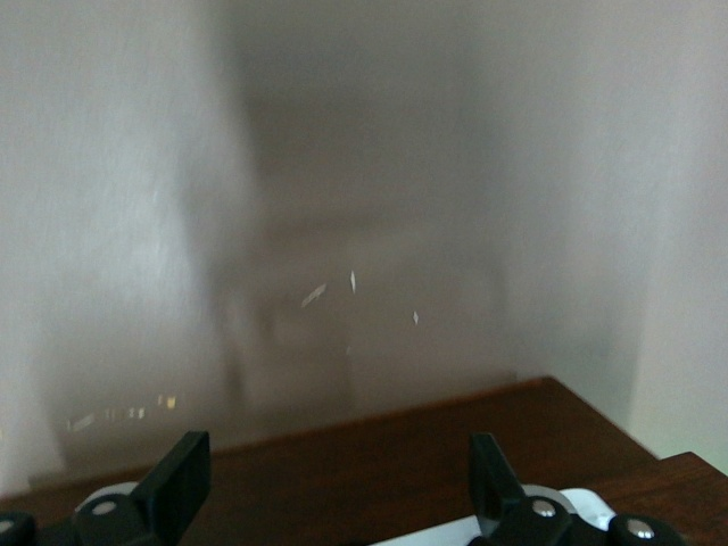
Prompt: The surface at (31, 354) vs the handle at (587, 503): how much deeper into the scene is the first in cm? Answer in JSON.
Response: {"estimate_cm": 3.0}

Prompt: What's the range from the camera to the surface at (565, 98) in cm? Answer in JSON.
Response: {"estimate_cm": 25.8}

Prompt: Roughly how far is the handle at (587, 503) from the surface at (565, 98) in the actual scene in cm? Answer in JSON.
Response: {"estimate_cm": 21.6}

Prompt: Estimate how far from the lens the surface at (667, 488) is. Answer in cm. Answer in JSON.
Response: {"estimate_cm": 20.8}

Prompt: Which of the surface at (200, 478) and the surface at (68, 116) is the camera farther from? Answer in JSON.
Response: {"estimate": "surface at (68, 116)"}

